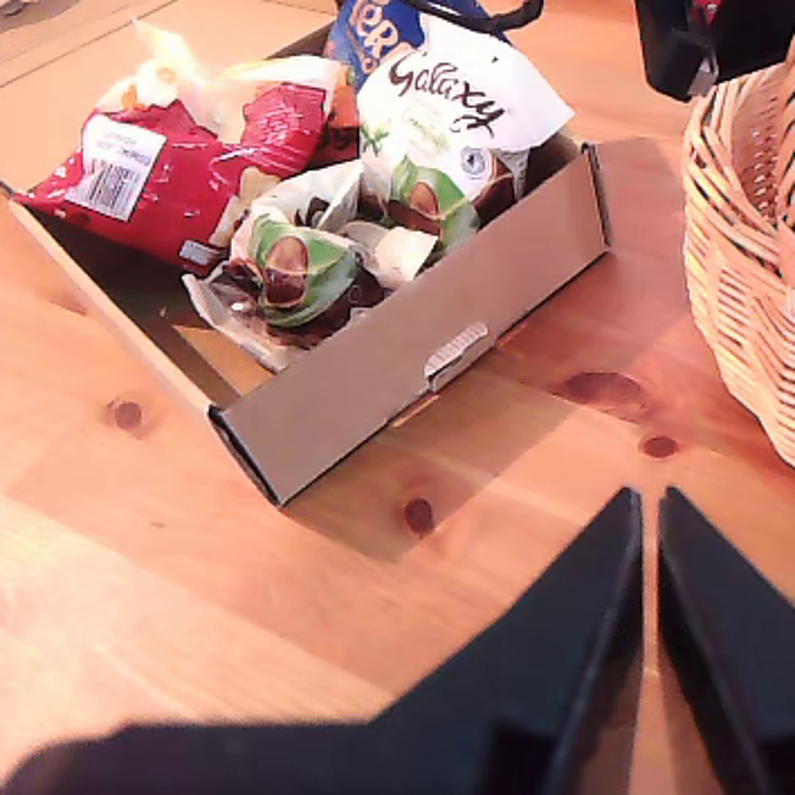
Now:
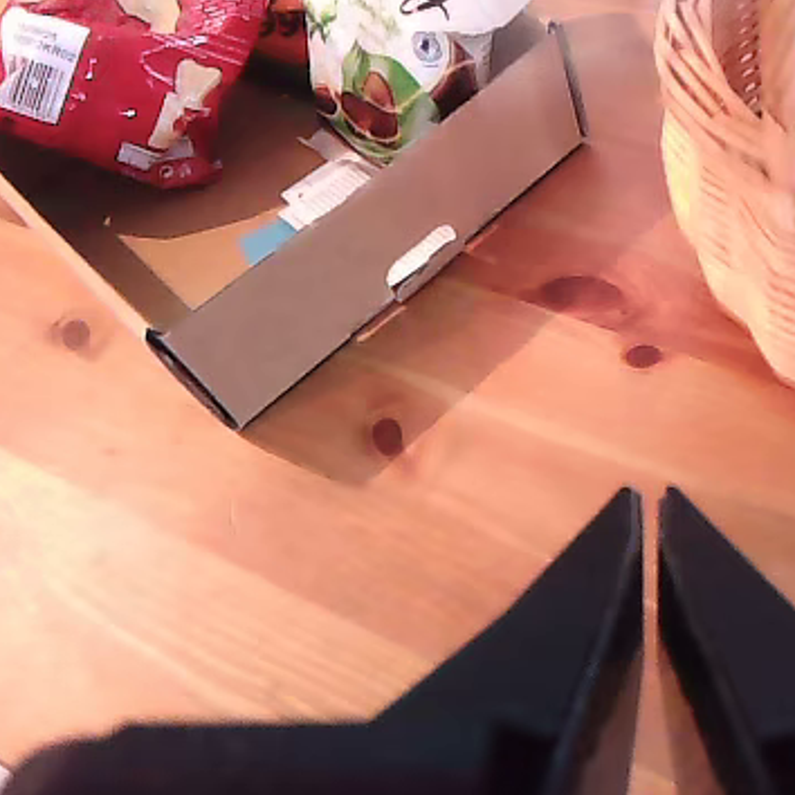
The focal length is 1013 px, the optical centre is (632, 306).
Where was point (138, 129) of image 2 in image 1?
[201, 227]
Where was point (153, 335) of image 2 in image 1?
[215, 411]
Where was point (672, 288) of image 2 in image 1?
[688, 385]
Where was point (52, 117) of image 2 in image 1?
[124, 215]
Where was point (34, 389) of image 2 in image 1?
[88, 464]
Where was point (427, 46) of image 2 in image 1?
[473, 160]
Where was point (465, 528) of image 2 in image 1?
[490, 603]
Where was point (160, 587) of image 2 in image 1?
[199, 652]
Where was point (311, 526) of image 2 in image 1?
[344, 598]
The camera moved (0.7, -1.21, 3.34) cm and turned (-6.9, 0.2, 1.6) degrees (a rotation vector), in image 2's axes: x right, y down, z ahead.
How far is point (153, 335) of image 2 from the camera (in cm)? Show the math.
In image 1: (215, 411)
Lens distortion: small
Corrected for the turn = (215, 411) rotated by (6.9, -0.2, -1.6) degrees = (215, 300)
Shift in x = 215 − 153 = 62 px
Pixels from centre = 215 − 632 = -417 px
Depth = (focal length × move right − pixels from centre × move ahead) ÷ shift = (1013 × 0.7 − (-417) × 3.34) ÷ 62 = (709.1 − (-1392.78)) ÷ 62 = 2101.88 ÷ 62 = 33.9 cm
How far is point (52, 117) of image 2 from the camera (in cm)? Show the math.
In image 1: (124, 215)
Lens distortion: small
Corrected for the turn = (124, 215) rotated by (6.9, -0.2, -1.6) degrees = (107, 104)
Shift in x = 107 − 52 = 55 px
Pixels from centre = 107 − 632 = -525 px
Depth = (focal length × move right − pixels from centre × move ahead) ÷ shift = (1013 × 0.7 − (-525) × 3.34) ÷ 55 = (709.1 − (-1753.5)) ÷ 55 = 2462.6 ÷ 55 = 44.8 cm
